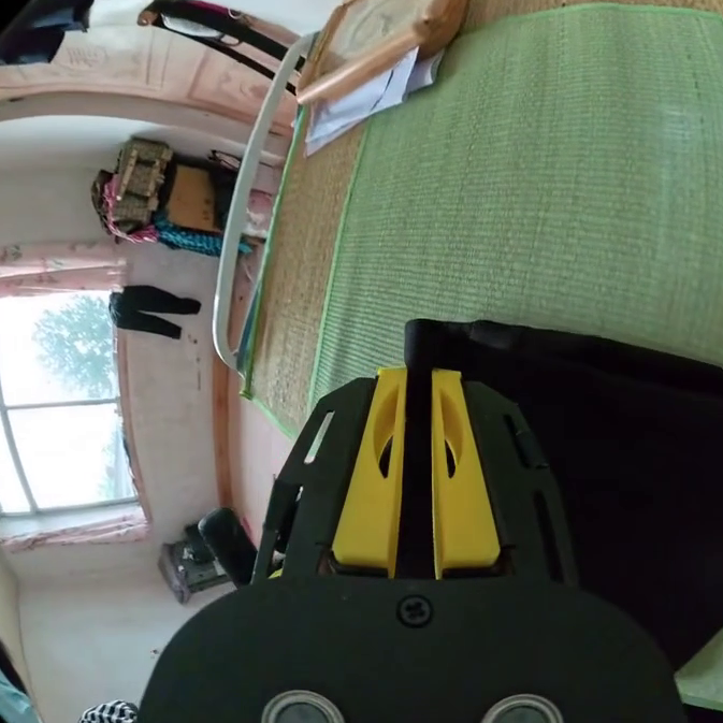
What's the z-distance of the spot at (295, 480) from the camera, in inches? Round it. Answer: Around 3 in.
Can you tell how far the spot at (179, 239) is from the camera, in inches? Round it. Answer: Looks like 66 in.
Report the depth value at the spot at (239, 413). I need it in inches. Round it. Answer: I'd say 98 in.
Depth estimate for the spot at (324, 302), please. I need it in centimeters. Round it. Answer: 42 cm from the camera.
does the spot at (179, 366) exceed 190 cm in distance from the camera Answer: yes
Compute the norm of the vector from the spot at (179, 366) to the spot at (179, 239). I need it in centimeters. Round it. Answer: Best guess: 113 cm.
